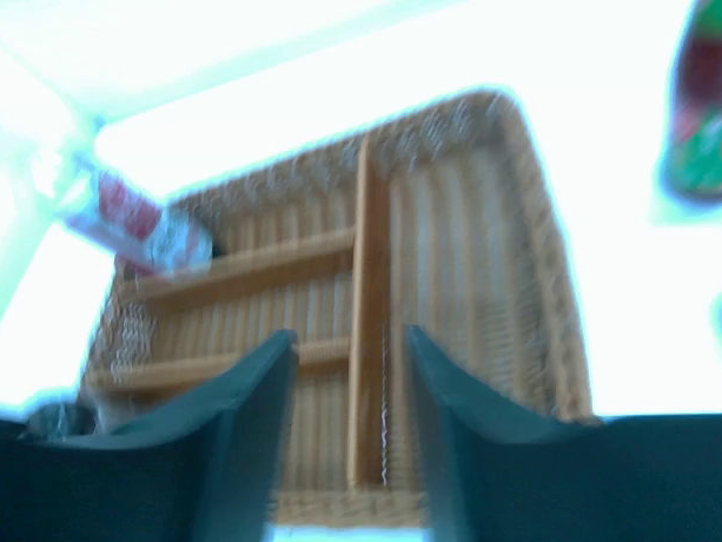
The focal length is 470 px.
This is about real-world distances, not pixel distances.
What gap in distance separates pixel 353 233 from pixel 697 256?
0.728ft

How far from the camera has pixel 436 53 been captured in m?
0.490

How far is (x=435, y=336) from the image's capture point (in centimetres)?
32.7

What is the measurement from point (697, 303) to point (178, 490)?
12.09 inches

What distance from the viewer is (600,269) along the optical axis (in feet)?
1.005

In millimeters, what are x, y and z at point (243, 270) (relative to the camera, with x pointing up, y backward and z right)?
(0, -377, -95)

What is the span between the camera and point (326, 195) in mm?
436

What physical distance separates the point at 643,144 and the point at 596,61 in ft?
0.337

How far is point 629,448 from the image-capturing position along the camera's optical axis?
32 millimetres

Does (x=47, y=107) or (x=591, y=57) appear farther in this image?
(x=47, y=107)

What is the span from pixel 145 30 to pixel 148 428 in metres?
0.712

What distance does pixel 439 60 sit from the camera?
482mm

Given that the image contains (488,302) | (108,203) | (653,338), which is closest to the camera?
(653,338)

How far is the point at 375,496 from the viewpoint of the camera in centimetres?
25.9

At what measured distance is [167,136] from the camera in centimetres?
67.0

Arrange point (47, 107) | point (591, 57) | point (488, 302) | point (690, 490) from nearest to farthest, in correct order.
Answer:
point (690, 490)
point (488, 302)
point (591, 57)
point (47, 107)

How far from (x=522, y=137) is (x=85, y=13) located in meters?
0.627

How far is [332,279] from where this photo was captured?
386 millimetres

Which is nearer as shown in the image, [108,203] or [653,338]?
[653,338]

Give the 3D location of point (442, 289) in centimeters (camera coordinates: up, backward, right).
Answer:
(-1.4, -34.1, 6.0)

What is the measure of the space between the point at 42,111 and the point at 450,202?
76.6 cm

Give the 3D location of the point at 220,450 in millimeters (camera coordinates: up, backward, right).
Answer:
(-31, -79, -24)

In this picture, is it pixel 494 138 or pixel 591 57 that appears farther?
pixel 591 57
